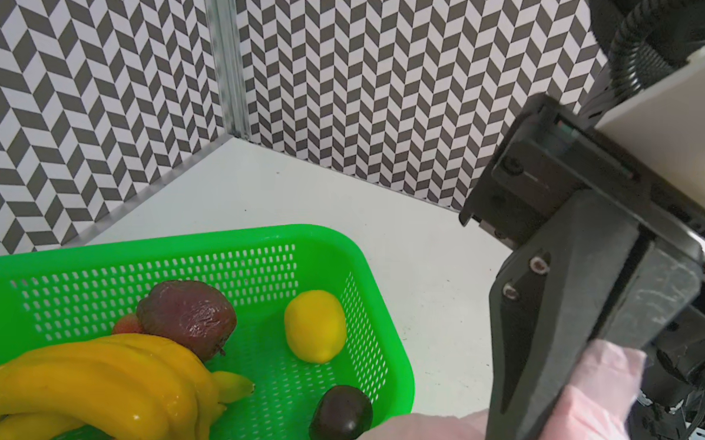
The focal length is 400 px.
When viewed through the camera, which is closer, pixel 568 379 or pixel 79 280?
pixel 568 379

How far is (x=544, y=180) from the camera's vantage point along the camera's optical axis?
11.9 cm

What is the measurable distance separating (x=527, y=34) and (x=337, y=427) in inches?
21.88

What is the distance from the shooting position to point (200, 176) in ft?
2.301

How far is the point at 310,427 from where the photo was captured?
1.198 ft

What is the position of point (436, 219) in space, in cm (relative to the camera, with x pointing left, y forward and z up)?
(-15.0, 66.5, -0.2)

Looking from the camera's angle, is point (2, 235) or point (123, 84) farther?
point (123, 84)

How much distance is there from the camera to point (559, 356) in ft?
0.302

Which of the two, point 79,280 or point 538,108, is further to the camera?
point 79,280

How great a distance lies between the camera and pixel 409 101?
2.281 feet

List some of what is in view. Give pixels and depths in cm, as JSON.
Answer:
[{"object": "lemon", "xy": [314, 326], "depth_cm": 42.1}]

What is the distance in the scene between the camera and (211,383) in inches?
14.45

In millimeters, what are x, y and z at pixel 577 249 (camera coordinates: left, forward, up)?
(-64, 103, -8)

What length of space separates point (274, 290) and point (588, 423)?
1.430 ft

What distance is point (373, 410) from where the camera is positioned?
14.43 inches

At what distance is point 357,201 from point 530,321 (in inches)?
22.00

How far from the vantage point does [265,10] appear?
71.9 centimetres

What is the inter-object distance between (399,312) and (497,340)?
39.3 centimetres
